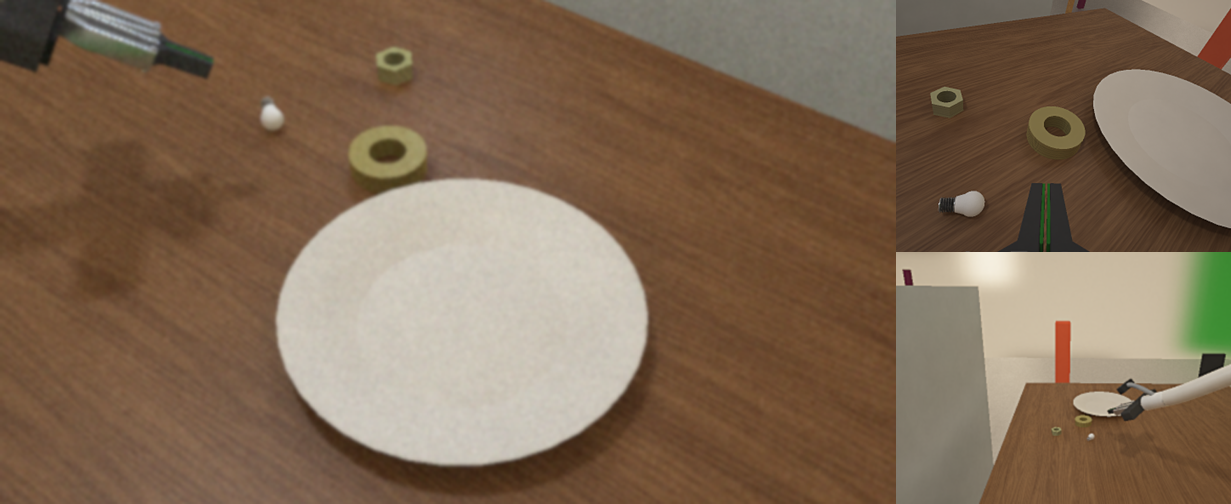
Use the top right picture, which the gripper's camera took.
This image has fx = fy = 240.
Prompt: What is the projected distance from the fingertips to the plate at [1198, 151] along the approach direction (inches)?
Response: Approximately 7.5 in.

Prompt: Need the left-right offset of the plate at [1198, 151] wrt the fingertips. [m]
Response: 0.199 m to the right.

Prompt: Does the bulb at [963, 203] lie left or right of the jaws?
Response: I'd say left.

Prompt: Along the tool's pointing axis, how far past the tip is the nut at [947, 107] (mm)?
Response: Estimated 153 mm.

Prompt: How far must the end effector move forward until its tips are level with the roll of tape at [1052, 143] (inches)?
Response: About 5.3 in along the axis.

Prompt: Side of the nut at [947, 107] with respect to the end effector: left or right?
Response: Left.

